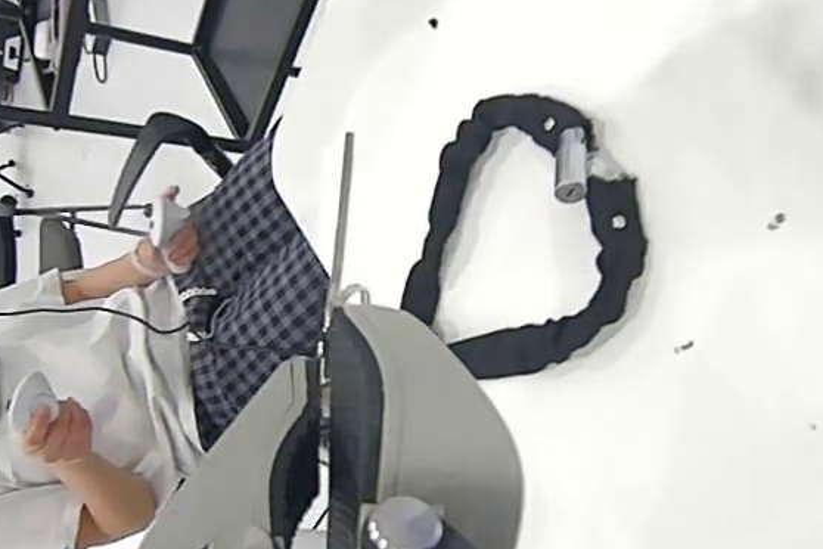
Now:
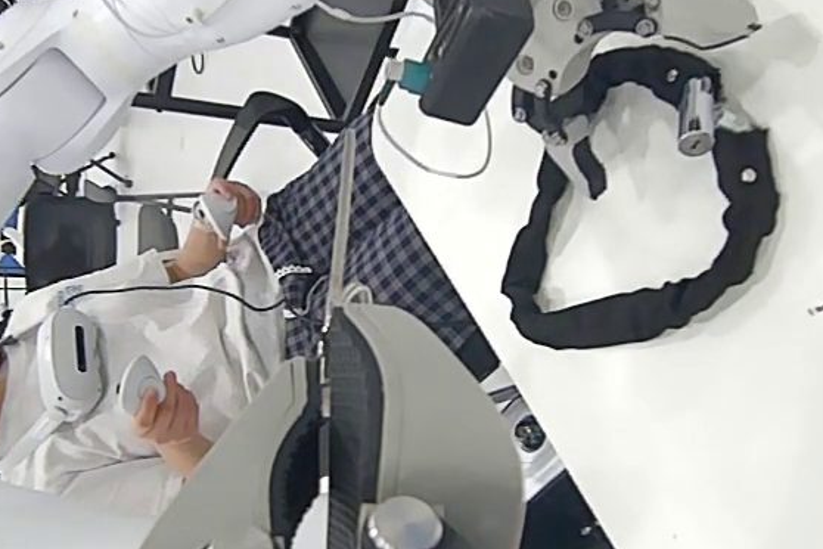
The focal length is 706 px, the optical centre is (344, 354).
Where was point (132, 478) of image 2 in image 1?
[27, 507]
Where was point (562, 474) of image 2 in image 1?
hidden
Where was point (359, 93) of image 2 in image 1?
[262, 114]
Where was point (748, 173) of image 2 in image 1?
[618, 219]
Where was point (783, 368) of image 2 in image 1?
[654, 401]
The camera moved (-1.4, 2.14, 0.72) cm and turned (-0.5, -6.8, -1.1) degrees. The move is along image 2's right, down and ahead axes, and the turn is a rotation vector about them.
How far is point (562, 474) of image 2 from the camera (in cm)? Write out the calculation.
Match in image 1: hidden, so can't triangulate
Depth by eye ~ 89.5 cm
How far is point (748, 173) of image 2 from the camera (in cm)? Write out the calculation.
Match in image 1: (618, 219)
Lens distortion: too large to triangulate
Depth by eye ~ 39.0 cm
